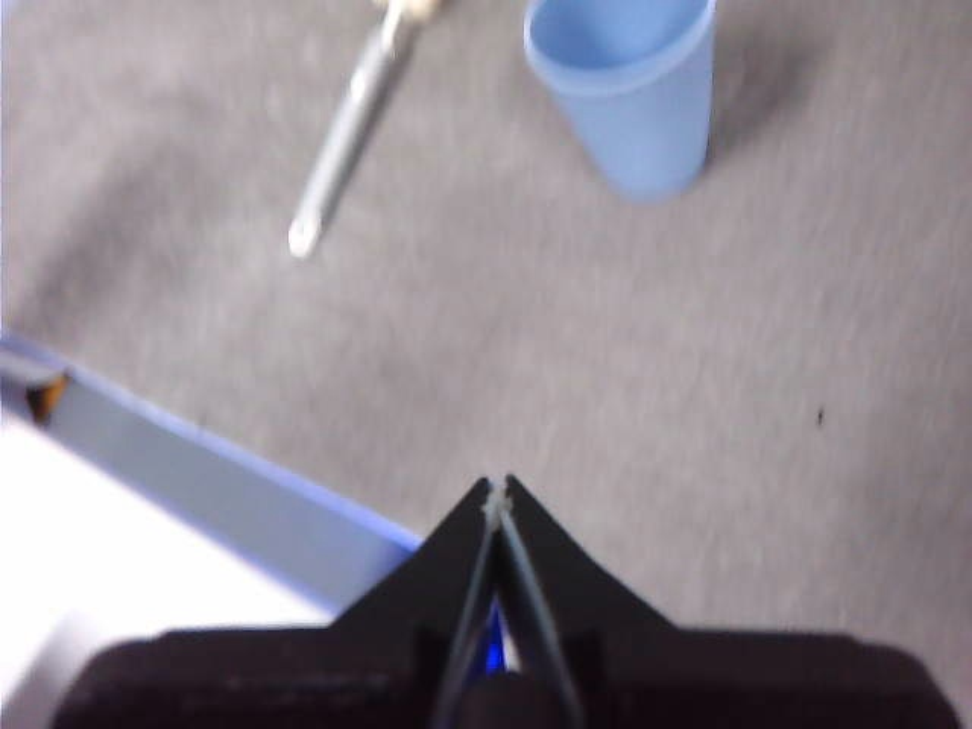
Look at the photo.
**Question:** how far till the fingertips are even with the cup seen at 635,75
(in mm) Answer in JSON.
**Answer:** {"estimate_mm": 184}

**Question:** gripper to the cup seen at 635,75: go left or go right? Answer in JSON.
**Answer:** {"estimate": "right"}

